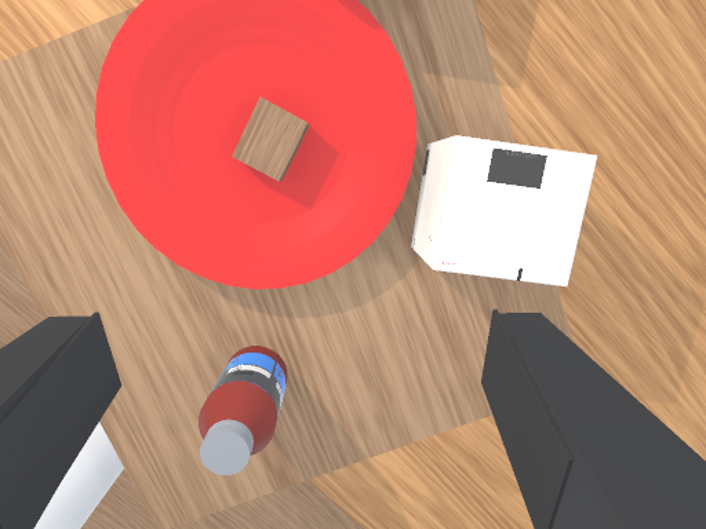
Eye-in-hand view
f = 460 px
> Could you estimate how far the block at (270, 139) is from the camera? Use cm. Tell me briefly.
Somewhere near 32.6 cm.
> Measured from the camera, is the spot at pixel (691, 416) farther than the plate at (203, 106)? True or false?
true
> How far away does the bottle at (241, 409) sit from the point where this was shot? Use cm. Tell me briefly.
Close to 29.6 cm.
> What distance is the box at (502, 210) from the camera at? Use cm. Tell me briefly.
Roughly 27.4 cm.
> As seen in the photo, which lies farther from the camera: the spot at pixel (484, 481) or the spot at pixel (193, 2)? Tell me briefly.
The more distant is the spot at pixel (484, 481).
